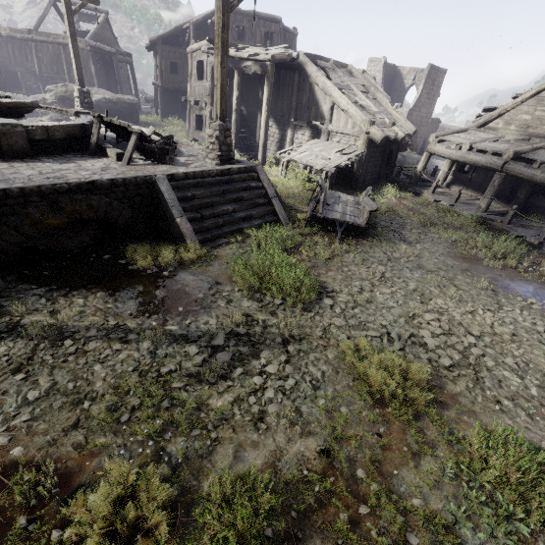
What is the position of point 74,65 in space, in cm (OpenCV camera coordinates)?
(-904, -943, 1511)

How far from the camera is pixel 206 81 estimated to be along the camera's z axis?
19.3 metres

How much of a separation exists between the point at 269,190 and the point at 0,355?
8229mm

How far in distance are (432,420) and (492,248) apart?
324 inches

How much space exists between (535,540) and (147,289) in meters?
6.95

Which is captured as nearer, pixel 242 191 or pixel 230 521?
pixel 230 521

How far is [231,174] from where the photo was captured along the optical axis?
10.1m

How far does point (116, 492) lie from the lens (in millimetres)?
3106

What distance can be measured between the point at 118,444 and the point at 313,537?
2.45 meters

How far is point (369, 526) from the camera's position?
10.7 feet

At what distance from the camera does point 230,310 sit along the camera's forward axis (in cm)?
628

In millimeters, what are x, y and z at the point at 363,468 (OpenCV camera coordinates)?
(1142, 2453, 3779)

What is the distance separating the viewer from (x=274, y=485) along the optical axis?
3.53 m

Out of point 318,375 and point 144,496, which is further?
point 318,375

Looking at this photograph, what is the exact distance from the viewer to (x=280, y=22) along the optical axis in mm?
26271

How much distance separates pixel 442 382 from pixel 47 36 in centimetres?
3999

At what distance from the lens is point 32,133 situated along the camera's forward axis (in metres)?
8.48

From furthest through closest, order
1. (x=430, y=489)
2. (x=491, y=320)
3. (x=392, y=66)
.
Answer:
(x=392, y=66) → (x=491, y=320) → (x=430, y=489)

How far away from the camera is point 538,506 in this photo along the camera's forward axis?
3.44m

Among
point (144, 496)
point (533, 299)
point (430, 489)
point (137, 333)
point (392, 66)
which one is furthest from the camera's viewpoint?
point (392, 66)

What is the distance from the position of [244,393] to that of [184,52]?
33272 mm

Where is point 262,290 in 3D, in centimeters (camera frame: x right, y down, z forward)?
(-20, 40, 686)
